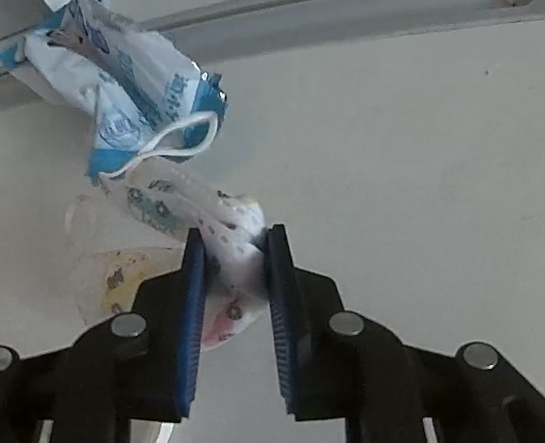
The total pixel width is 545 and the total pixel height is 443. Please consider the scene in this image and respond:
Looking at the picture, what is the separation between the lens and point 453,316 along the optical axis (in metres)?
0.148

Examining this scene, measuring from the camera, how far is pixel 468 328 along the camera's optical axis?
0.145 meters

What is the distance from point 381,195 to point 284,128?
0.058m

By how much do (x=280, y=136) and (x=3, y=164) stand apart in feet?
0.631

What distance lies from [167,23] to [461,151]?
0.200 metres

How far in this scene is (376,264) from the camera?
16.4 centimetres

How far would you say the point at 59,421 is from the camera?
56 mm

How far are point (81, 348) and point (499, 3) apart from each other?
243 millimetres

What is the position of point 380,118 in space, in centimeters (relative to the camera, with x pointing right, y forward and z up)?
(4.9, 18.8, 4.5)

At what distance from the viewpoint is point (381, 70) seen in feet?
0.651

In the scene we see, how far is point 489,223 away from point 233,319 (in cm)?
10.5

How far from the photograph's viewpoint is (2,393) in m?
0.059

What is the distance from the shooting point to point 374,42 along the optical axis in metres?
0.206

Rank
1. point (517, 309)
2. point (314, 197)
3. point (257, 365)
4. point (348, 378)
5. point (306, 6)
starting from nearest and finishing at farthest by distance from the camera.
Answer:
point (348, 378), point (517, 309), point (257, 365), point (314, 197), point (306, 6)

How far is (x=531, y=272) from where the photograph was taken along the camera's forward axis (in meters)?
0.144

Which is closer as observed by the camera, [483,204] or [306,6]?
[483,204]

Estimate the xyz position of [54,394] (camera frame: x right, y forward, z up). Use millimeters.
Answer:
(-38, 67, -33)

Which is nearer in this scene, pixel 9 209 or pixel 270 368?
pixel 270 368

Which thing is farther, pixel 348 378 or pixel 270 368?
pixel 270 368

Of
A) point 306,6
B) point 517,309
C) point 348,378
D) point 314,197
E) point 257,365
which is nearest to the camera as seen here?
point 348,378

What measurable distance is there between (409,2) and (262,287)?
0.607 ft

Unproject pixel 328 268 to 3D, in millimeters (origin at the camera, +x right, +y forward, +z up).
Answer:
(22, 170, -19)

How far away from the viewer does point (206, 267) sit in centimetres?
11.0
